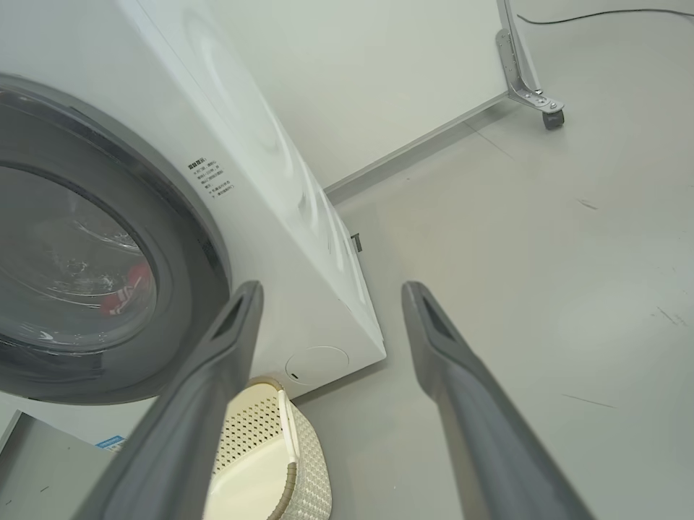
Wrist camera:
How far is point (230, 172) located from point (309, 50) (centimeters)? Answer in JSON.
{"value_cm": 57.2}
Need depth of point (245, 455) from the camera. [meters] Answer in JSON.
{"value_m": 0.575}
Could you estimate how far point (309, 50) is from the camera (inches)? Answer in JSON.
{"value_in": 30.6}
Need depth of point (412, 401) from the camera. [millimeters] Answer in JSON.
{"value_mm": 536}
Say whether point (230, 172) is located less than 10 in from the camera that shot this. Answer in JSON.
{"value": false}
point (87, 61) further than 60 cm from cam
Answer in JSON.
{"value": false}
